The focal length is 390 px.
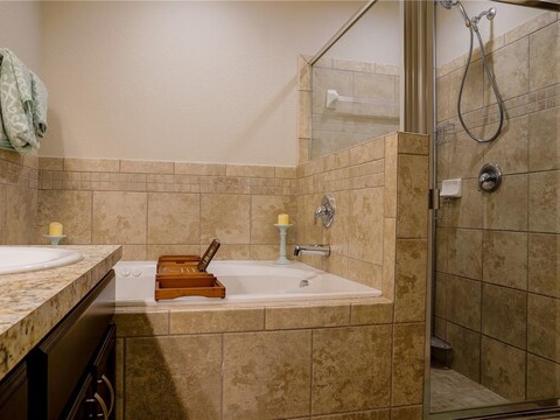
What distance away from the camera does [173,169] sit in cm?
234

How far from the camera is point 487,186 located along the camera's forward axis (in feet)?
6.20

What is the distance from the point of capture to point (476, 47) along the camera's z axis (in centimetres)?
191

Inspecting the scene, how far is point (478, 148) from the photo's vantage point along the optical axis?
74.7 inches

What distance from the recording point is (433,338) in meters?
1.84

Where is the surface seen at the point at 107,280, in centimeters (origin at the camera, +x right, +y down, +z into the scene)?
(-45, 18, 99)

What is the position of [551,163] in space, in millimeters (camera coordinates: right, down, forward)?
(1210, -206, 1775)

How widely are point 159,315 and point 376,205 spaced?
0.94m

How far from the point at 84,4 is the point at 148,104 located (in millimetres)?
677

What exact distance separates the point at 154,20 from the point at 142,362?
2.00m

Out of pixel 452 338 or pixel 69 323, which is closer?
pixel 69 323

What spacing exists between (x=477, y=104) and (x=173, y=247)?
1.82 m

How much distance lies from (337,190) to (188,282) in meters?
0.88

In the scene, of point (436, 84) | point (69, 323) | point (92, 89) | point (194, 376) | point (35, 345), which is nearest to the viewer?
point (35, 345)

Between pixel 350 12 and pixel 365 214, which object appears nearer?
pixel 365 214

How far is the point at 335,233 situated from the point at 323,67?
1096mm

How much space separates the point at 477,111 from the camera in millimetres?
1918

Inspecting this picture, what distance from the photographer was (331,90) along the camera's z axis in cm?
228

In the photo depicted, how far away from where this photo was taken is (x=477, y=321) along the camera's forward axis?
1902mm

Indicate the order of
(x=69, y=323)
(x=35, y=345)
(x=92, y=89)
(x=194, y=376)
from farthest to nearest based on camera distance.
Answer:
(x=92, y=89) > (x=194, y=376) > (x=69, y=323) > (x=35, y=345)

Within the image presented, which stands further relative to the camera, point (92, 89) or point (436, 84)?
point (92, 89)

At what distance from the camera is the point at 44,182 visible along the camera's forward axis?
219cm

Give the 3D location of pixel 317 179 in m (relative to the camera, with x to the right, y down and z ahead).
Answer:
(0.21, -0.18, 2.22)
